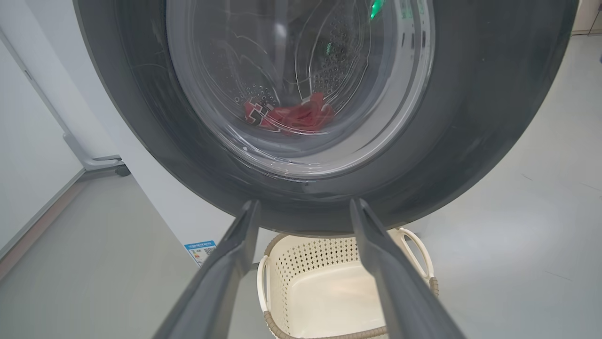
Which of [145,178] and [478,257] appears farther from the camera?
[478,257]

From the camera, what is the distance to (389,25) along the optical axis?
1.018 feet

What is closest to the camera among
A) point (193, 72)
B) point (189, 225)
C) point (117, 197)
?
point (193, 72)

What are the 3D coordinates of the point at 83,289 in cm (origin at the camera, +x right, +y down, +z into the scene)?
(-48.9, 24.5, 48.8)

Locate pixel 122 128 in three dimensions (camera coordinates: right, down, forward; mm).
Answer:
(-259, -74, 324)

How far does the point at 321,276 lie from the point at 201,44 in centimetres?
51.0

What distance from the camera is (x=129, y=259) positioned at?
556 mm

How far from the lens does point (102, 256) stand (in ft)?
1.830

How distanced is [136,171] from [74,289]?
0.375 metres

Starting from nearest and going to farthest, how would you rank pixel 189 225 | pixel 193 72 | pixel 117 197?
pixel 193 72, pixel 189 225, pixel 117 197

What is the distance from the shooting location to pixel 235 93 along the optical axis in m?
0.388

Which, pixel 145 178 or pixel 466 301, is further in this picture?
pixel 466 301

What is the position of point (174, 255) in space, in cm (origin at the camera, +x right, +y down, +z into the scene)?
(-31.8, 18.9, 56.8)

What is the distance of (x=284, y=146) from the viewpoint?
0.399 metres

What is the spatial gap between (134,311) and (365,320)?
47.6 centimetres

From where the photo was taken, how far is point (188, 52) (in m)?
0.306

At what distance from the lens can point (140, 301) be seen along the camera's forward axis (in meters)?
0.478

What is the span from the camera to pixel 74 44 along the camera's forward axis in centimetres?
26.2

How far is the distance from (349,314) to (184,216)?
39.1 cm

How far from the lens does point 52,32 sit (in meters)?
0.249

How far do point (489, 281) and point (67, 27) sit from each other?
3.031ft

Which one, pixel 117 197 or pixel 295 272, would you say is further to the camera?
pixel 117 197

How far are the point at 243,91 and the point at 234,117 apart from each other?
49 millimetres
